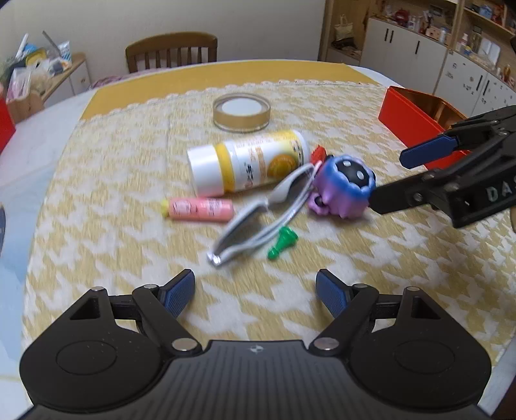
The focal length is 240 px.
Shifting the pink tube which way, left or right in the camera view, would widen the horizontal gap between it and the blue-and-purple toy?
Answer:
left
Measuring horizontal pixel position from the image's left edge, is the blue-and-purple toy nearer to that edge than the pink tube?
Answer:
no
